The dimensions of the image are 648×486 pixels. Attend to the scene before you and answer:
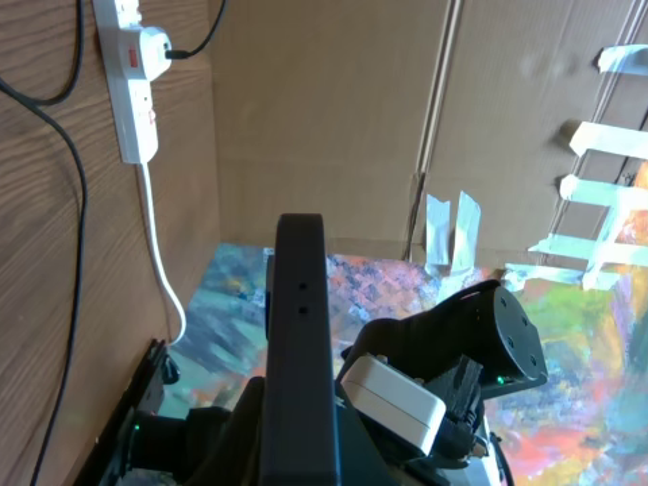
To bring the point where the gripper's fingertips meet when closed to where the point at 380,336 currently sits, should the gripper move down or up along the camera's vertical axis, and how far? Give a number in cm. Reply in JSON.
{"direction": "down", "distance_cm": 3.1}

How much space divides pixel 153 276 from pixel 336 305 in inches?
22.26

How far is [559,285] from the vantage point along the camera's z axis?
1.048 m

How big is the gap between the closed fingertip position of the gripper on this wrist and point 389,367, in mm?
105

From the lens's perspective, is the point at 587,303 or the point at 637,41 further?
the point at 587,303

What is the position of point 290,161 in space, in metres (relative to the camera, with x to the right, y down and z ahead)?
(-0.071, -0.172, 0.927)

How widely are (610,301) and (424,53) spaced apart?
2.425ft

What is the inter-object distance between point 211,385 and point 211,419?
2.728 ft

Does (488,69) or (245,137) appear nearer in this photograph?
(488,69)

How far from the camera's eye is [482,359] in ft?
0.825

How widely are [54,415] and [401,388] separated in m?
0.385

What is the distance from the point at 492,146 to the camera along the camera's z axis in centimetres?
89.2

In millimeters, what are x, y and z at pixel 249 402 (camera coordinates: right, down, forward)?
(-14, 29, 78)

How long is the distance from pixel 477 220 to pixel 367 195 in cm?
24.7

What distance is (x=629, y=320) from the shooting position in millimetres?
1090

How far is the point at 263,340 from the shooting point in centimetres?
120.0

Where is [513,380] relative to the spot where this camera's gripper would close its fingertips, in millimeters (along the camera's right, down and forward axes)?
(111, 43, 154)

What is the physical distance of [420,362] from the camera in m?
0.273

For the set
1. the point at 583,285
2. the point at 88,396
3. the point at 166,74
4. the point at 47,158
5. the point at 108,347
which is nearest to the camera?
the point at 47,158

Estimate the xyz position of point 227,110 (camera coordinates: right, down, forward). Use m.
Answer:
(-0.197, -0.270, 0.881)

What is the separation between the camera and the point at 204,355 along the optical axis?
1.234 metres

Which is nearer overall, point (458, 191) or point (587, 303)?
point (458, 191)

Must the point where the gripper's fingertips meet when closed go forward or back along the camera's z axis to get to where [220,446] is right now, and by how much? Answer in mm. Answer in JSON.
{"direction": "back", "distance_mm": 31}

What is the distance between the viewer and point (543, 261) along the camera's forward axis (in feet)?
3.340

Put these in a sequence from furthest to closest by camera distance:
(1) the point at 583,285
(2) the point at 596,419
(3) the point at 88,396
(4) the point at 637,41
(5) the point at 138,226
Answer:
1. (2) the point at 596,419
2. (1) the point at 583,285
3. (4) the point at 637,41
4. (5) the point at 138,226
5. (3) the point at 88,396

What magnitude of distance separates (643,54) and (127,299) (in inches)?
37.17

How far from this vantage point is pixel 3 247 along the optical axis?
1.081ft
